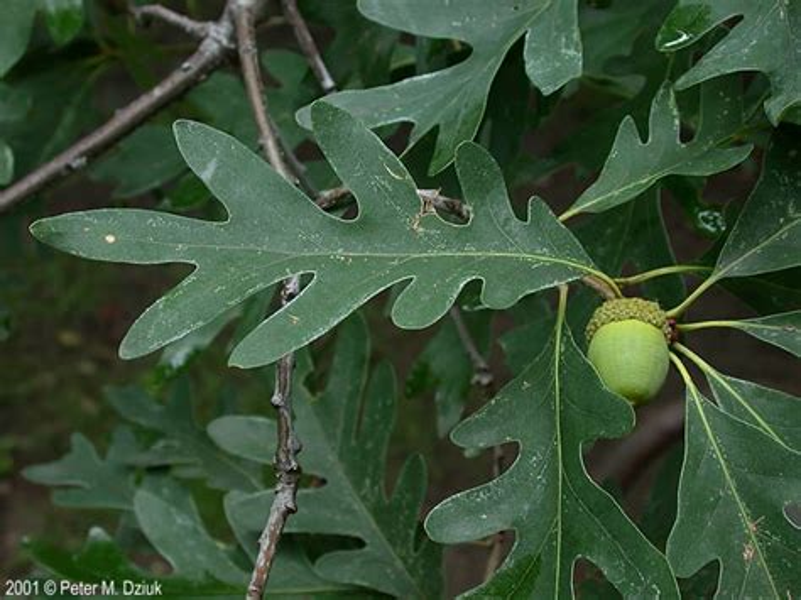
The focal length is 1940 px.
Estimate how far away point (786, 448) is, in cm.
40.5
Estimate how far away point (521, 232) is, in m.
0.41
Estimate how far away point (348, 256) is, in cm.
40.6
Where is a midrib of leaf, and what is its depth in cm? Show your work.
Pixel: (384, 256)
Endpoints: (127, 239), (604, 276)
Apparent size = √((604 - 127)² + (276 - 239)²) = 478 px
Actual size ≈ 10.1 cm
Depth = focal length · actual size / apparent size = 1940 · 10.1 / 478 = 41.0 cm
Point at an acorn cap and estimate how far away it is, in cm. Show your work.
Pixel: (629, 313)
Endpoints: (593, 315), (666, 315)
Apparent size = 666 - 593 = 73 px
Actual size ≈ 1.6 cm
Depth = focal length · actual size / apparent size = 1940 · 1.6 / 73 = 42.5 cm
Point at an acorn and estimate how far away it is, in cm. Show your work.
Pixel: (631, 347)
Endpoints: (621, 298), (641, 403)
Apparent size = √((641 - 621)² + (403 - 298)²) = 107 px
Actual size ≈ 2.3 cm
Depth = focal length · actual size / apparent size = 1940 · 2.3 / 107 = 41.7 cm
